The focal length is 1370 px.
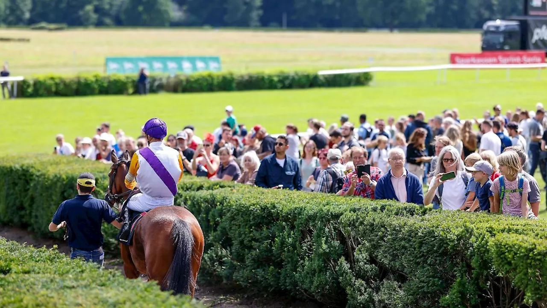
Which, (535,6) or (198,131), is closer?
(198,131)

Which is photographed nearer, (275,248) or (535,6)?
(275,248)

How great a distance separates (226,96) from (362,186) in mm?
47443

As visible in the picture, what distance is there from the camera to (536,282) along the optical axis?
9969 mm

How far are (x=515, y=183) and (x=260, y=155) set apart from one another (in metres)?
11.5

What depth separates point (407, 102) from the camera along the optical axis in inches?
2338

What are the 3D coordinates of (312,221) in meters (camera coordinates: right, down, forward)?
(0.39, 0.68, 13.80)

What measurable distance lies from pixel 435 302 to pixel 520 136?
1322cm

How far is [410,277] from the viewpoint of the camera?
1200cm

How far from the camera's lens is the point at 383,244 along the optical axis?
1249cm

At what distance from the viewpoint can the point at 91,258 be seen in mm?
13664

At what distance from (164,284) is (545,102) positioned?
153ft

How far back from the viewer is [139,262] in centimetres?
1264

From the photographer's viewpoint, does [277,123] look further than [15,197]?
Yes

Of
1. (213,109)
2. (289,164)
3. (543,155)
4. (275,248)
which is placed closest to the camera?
(275,248)

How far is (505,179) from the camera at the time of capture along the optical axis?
13453 mm

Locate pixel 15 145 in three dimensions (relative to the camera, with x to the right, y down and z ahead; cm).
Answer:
(-796, -27, 4216)

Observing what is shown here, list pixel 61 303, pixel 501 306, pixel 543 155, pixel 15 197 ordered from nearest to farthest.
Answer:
pixel 61 303, pixel 501 306, pixel 15 197, pixel 543 155

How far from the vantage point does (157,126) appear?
12383mm

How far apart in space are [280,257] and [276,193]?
123 cm

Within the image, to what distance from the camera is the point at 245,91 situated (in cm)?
6650

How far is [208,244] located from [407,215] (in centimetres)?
406

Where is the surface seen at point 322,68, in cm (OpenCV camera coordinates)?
(273, -479, 7687)
